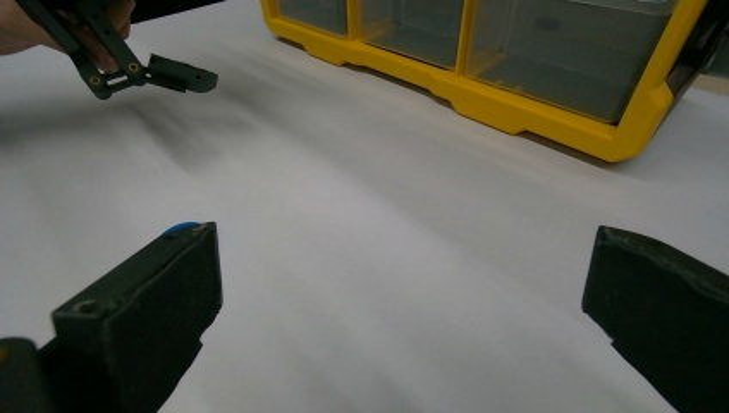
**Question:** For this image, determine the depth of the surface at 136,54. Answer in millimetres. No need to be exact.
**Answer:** 434

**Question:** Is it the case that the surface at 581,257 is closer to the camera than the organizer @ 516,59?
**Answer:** Yes

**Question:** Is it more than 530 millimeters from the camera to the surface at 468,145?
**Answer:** No

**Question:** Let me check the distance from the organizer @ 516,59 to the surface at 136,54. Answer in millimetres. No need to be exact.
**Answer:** 418

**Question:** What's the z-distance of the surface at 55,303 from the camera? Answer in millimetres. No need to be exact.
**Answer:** 186

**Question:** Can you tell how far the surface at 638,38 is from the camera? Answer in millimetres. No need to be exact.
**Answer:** 203

